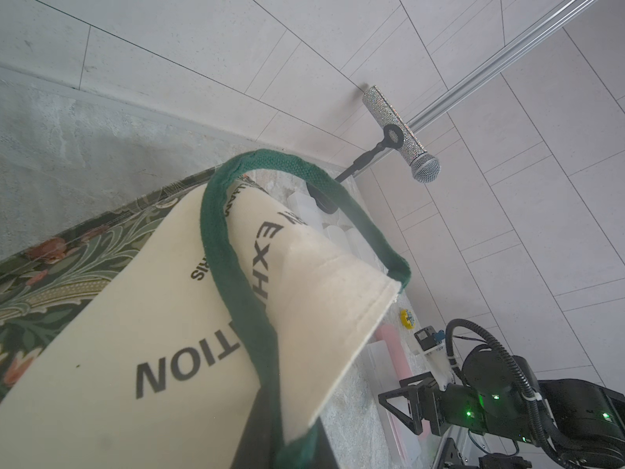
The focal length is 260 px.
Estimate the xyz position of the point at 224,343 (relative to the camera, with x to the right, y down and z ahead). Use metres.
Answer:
(-0.040, 0.046, 0.112)

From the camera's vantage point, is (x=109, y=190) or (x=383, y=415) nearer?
(x=109, y=190)

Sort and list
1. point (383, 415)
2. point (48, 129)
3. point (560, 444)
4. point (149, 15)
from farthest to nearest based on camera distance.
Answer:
point (383, 415) > point (560, 444) > point (149, 15) > point (48, 129)

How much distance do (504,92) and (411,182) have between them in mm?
286

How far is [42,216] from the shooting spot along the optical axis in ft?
0.750

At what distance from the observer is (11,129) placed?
0.788 feet

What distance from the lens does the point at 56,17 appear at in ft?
0.874

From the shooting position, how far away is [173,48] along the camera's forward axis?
1.150 ft

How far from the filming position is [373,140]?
0.815 m

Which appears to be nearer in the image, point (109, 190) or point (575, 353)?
point (109, 190)

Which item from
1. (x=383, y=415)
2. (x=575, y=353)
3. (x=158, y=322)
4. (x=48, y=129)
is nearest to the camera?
(x=158, y=322)

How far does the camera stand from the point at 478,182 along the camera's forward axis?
769 mm

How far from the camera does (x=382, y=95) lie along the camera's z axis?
58.6cm

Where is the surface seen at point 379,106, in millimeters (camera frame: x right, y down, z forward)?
(136, -248, 575)

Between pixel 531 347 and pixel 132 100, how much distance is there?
100.5 centimetres

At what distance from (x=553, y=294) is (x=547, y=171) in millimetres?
276

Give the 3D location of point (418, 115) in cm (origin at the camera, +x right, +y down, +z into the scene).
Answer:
(29.8, -31.9, 80.4)

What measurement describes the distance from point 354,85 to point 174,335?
591 mm

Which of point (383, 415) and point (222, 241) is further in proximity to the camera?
point (383, 415)

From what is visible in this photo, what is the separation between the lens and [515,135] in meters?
0.723

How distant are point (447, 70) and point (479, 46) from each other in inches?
2.72

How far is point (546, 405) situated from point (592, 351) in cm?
45.2

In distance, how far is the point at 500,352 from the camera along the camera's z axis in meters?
0.376
